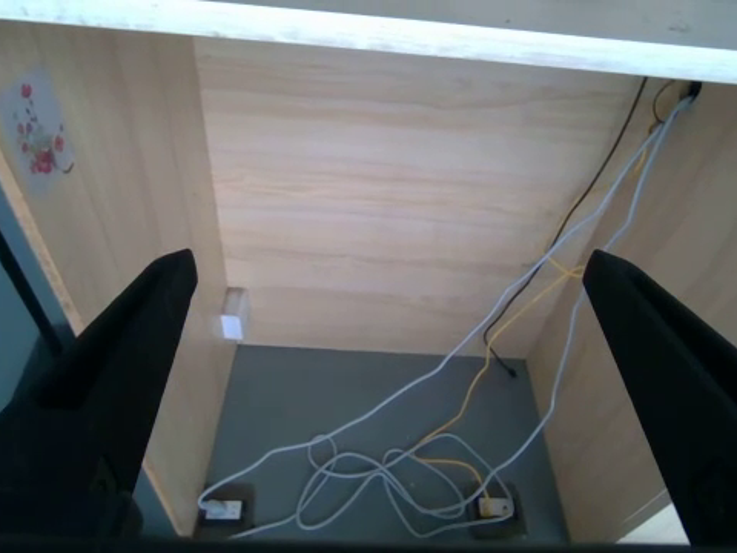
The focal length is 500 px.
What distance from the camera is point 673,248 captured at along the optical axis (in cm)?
77.3

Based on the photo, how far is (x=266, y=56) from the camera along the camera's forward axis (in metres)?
0.746

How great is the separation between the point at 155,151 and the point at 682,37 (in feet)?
1.754

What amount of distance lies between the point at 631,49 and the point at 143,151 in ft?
1.623

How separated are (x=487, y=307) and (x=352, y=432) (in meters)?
0.393

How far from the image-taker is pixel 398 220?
0.957 metres

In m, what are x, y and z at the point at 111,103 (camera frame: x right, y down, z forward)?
(-0.246, -0.165, 0.498)

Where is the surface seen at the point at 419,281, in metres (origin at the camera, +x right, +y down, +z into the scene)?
(0.107, 0.015, 1.065)

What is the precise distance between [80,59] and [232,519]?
0.827 m

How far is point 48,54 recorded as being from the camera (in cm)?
39.0

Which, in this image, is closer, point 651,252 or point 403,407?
point 651,252

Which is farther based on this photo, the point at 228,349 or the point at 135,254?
the point at 228,349

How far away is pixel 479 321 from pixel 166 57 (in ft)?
2.659

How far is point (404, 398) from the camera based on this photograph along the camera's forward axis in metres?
1.145

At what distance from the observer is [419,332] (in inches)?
46.45

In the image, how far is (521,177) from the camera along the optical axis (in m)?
0.899

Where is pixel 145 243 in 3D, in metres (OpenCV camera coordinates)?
(-0.260, -0.037, 0.603)

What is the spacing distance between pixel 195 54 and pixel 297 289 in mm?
487

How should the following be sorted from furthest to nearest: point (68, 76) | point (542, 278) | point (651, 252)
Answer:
1. point (542, 278)
2. point (651, 252)
3. point (68, 76)

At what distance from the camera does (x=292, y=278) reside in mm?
1051

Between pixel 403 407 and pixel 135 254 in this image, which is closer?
pixel 135 254

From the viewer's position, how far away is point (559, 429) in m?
1.063

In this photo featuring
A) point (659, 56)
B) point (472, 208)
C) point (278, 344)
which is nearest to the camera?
point (659, 56)
